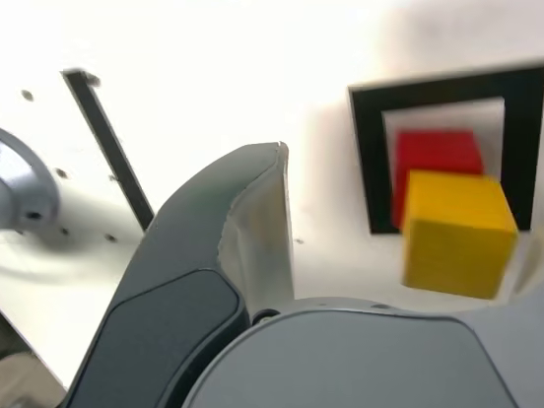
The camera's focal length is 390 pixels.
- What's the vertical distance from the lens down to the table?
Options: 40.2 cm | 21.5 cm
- 21.5 cm
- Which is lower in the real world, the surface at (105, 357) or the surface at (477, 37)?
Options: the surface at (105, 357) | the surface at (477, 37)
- the surface at (477, 37)
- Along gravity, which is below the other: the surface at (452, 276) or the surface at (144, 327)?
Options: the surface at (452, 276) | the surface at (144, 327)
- the surface at (452, 276)
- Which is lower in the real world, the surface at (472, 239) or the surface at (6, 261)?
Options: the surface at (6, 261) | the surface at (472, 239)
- the surface at (6, 261)
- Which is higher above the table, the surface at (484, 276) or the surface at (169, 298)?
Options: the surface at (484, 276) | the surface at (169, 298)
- the surface at (169, 298)
